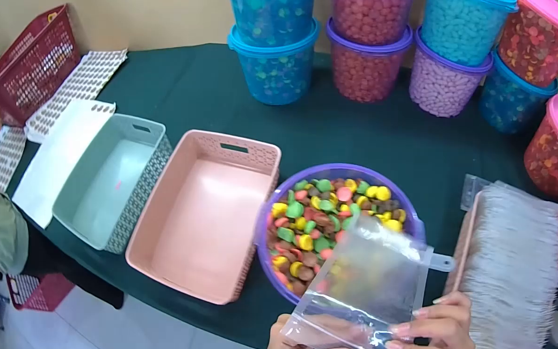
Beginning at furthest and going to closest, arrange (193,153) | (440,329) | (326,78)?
(326,78) → (193,153) → (440,329)

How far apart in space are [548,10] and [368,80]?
473 millimetres

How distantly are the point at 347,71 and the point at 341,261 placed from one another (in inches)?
18.02

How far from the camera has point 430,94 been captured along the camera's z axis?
0.612m

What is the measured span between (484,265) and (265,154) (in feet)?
1.518

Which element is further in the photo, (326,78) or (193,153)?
(326,78)

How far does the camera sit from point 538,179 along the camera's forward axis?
1.610ft

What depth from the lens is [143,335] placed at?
3.778ft

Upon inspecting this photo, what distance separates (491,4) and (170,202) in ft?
2.588

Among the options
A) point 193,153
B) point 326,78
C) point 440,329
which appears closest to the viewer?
point 440,329

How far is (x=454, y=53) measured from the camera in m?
0.492

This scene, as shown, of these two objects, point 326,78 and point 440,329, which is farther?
point 326,78

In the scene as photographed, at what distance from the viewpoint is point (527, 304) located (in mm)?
305

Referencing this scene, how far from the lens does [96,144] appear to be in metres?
0.641

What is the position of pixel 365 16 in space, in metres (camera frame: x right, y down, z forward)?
(0.166, -0.318, 0.493)

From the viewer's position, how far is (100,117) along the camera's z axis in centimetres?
82.1

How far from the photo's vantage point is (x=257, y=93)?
0.705m

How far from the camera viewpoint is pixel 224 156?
63.9 cm

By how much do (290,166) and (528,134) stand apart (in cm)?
63.7

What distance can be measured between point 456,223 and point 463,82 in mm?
322

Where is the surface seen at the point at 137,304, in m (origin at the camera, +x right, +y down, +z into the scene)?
(-0.696, 0.615, 1.154)

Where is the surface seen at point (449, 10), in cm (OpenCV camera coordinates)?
(32.7, -32.6, 42.3)
